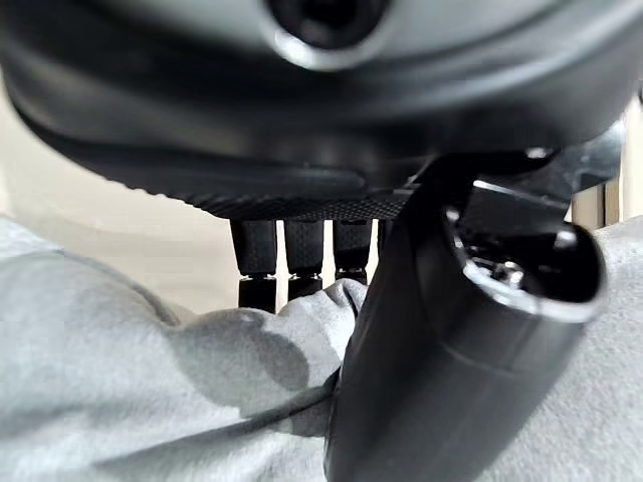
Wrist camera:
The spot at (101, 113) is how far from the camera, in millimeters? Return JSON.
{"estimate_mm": 53}
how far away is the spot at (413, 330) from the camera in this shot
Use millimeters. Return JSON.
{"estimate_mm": 72}
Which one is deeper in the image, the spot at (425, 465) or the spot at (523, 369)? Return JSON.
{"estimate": "spot at (425, 465)"}
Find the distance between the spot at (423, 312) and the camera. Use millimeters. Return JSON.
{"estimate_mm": 69}
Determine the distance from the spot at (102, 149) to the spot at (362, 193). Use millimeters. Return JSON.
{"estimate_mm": 56}
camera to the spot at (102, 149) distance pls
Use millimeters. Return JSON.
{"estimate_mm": 60}
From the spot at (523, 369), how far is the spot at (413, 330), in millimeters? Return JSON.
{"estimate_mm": 23}
